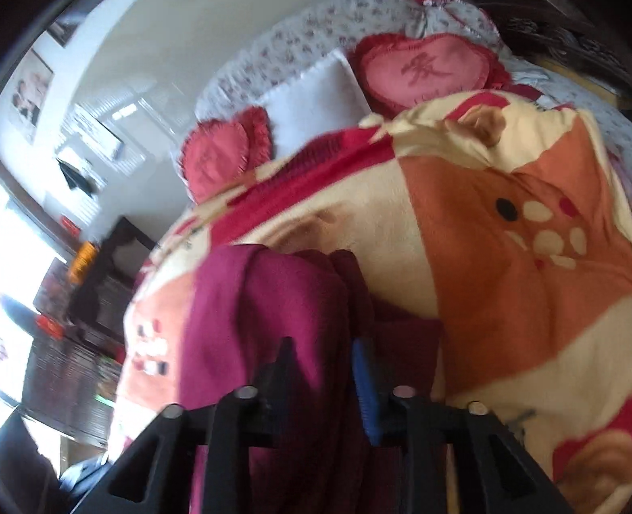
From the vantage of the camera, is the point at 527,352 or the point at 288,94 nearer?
the point at 527,352

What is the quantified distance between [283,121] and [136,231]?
1.613m

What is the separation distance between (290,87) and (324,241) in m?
0.619

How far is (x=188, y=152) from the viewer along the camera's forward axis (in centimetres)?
80.1

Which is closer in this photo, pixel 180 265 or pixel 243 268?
pixel 243 268

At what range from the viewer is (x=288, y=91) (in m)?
0.602

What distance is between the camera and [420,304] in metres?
0.167

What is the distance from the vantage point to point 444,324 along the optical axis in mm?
155

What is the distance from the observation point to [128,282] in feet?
6.573

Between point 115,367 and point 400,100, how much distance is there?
2.544 m

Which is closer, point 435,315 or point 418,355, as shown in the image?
point 418,355

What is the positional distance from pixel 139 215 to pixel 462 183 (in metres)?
1.931

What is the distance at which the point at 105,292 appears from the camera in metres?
1.771

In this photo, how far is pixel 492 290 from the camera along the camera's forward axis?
0.472ft

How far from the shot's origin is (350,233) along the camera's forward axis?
220mm

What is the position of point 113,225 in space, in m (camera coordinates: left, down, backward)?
(1.635, -0.307, -1.508)

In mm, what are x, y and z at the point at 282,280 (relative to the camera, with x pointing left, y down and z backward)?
(19, 13, -144)
